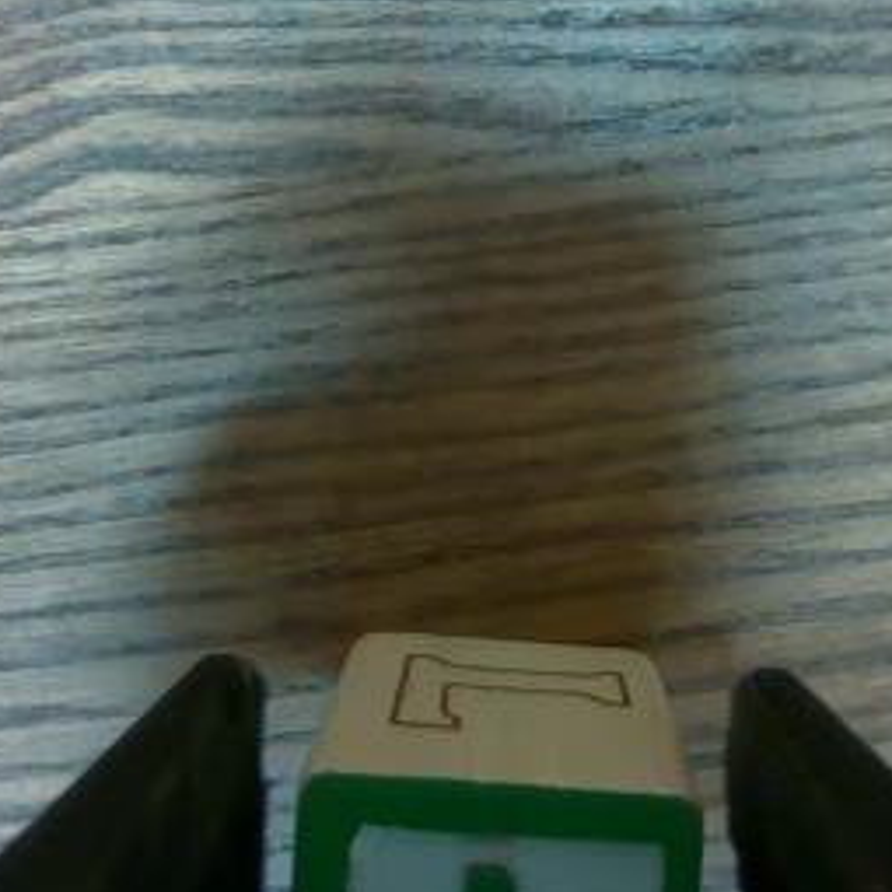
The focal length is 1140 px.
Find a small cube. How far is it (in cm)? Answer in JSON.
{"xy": [501, 802], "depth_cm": 7.1}
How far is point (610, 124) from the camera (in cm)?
10.8
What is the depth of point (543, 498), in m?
0.109
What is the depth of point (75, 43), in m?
0.107
